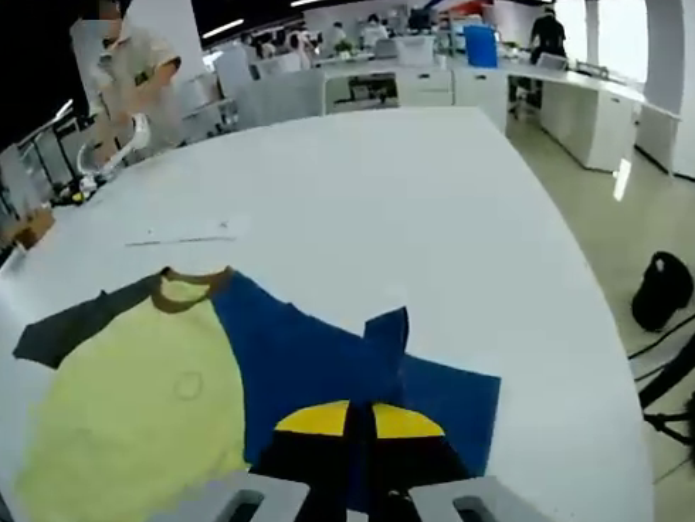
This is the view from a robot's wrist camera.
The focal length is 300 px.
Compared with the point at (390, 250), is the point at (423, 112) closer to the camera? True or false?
False.
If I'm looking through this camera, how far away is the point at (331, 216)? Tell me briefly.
Approximately 40.9 centimetres.
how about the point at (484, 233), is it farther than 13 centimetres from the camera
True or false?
True.
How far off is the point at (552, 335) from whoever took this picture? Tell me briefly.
21.5 centimetres from the camera.
